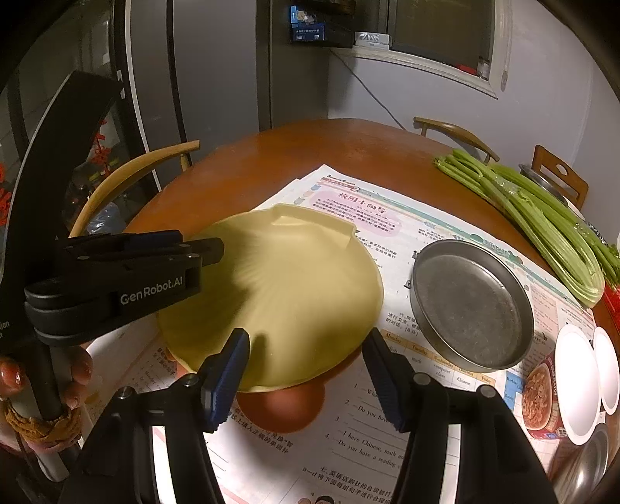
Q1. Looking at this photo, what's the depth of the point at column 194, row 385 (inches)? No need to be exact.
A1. The point at column 194, row 385 is at a depth of 3 in.

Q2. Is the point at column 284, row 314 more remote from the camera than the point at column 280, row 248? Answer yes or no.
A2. no

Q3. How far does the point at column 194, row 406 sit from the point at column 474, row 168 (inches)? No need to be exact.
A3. In the real scene, the point at column 474, row 168 and the point at column 194, row 406 are separated by 19 in, point to point.

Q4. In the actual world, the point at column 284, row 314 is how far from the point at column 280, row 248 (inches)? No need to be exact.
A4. The estimated distance from the point at column 280, row 248 to the point at column 284, row 314 is 2 in.

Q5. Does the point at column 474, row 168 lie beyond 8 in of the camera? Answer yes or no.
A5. yes

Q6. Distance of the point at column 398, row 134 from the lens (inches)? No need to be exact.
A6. By my estimate, the point at column 398, row 134 is 20 in from the camera.

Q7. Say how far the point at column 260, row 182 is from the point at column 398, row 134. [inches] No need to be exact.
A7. The straight-line distance between the point at column 260, row 182 and the point at column 398, row 134 is 17 in.

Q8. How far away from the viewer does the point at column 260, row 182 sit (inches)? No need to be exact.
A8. By my estimate, the point at column 260, row 182 is 12 in from the camera.

